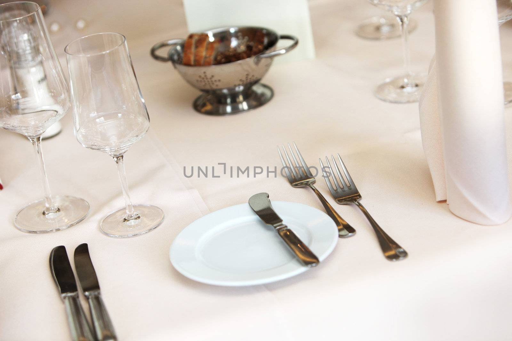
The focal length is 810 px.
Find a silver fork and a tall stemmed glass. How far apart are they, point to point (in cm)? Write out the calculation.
Silver fork: pixel (354, 197), depth ~ 85.4 cm
Tall stemmed glass: pixel (110, 117), depth ~ 82.7 cm
Gap in the image plane ~ 26.7 cm
Depth gap = 85.4 - 82.7 = 2.7 cm
Distance = sqrt(gap in the image plane**2 + depth gap**2) = sqrt(26.7**2 + 2.7**2) = 26.8 cm
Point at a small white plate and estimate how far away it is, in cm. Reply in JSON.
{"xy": [249, 244], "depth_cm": 78.7}
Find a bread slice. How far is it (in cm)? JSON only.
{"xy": [200, 48], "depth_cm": 119.2}
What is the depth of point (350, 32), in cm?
146.3
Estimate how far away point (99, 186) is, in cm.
99.7
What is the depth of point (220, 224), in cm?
81.9
